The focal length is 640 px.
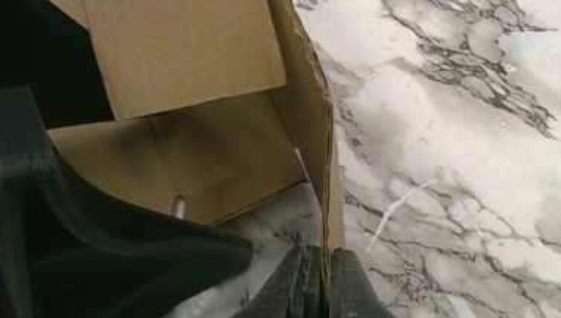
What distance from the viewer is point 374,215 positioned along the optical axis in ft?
0.78

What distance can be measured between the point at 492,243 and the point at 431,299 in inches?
1.23

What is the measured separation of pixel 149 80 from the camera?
168 mm

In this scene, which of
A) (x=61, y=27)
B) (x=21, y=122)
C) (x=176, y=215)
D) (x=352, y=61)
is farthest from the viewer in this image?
(x=352, y=61)

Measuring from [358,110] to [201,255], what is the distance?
0.329ft

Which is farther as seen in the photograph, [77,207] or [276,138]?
[276,138]

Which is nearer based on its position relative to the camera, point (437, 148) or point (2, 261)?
point (2, 261)

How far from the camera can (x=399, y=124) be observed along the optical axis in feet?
0.85

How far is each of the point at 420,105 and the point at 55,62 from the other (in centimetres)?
13.8

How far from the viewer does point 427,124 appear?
256 mm

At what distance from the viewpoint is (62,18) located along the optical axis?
213 millimetres

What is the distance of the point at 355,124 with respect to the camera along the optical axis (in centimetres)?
26.1

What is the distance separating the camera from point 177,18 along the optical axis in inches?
6.67

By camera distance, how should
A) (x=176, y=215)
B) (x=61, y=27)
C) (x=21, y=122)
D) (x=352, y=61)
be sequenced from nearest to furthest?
(x=21, y=122)
(x=61, y=27)
(x=176, y=215)
(x=352, y=61)

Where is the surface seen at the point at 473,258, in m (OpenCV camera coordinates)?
(0.069, 0.035, 0.223)

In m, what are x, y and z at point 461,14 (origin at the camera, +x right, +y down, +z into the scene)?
(0.082, -0.066, 0.286)

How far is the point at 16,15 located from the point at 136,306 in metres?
0.10

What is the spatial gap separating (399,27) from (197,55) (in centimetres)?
14.2

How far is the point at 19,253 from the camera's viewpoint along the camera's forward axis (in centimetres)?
13.4

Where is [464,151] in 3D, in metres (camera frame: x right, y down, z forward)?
(0.073, -0.003, 0.247)

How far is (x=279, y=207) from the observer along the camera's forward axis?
24.5 cm

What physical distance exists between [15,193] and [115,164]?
13.8cm

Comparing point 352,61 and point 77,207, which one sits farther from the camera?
point 352,61
